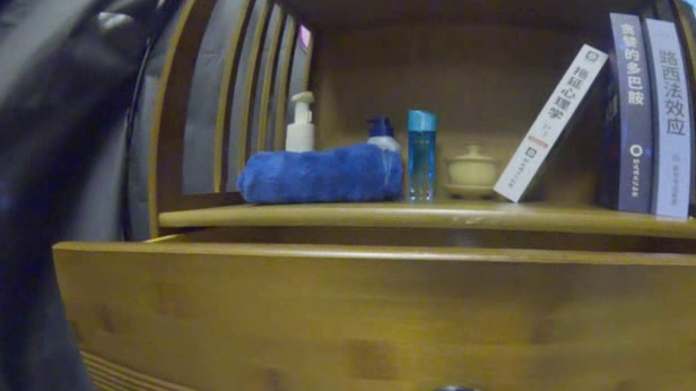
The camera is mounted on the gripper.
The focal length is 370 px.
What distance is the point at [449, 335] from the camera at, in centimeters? 13.0 cm
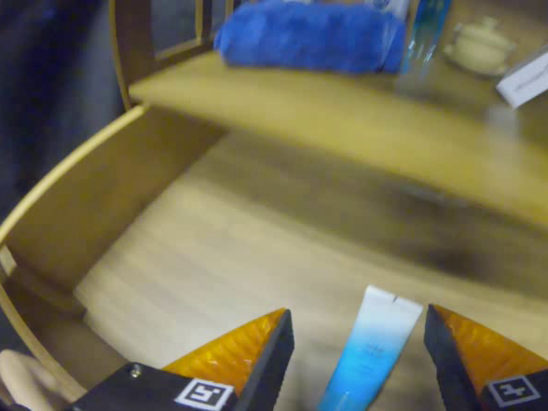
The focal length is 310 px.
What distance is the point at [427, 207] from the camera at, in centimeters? 26.1 cm
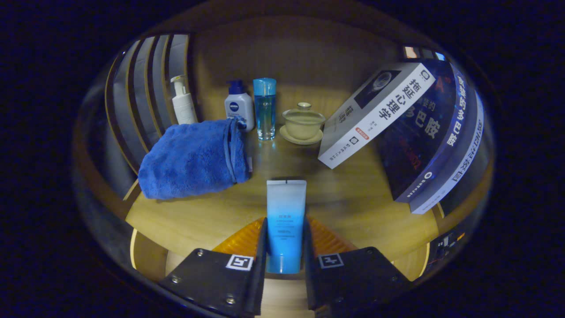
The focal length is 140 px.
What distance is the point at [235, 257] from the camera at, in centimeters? 6.1 cm
